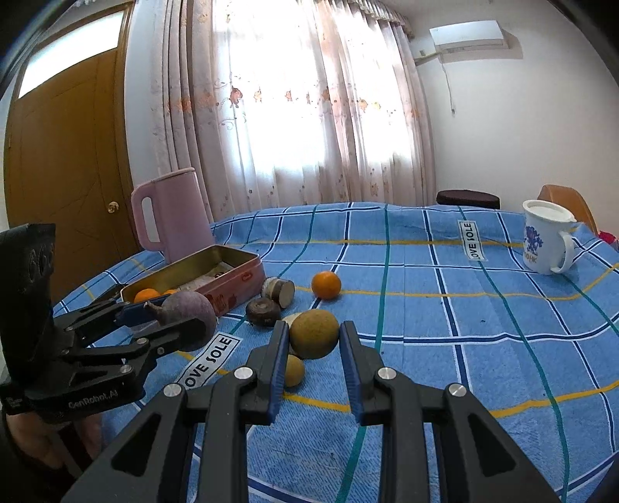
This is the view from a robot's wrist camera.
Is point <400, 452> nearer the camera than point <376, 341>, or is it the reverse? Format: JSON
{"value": "point <400, 452>"}

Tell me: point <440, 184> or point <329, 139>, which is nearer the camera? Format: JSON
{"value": "point <329, 139>"}

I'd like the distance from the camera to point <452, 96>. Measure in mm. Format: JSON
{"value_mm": 1649}

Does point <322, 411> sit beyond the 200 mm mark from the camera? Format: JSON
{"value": false}

